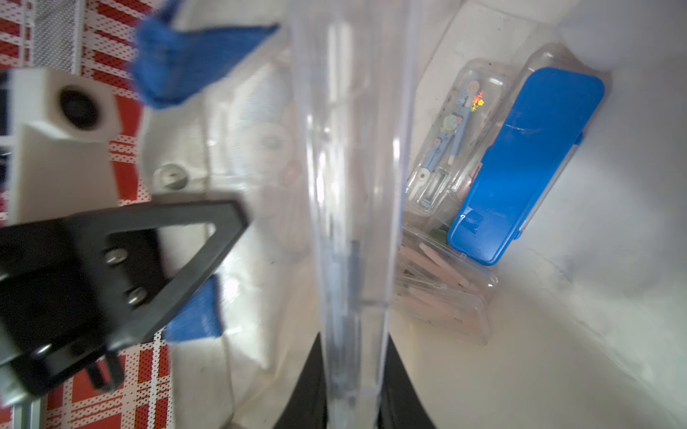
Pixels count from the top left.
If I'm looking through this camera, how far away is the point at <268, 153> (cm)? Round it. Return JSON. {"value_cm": 12}
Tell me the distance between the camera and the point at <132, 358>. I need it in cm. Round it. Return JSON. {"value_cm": 51}
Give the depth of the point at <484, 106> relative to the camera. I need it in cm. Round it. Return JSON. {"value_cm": 24}
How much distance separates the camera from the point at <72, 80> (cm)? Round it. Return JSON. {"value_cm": 12}
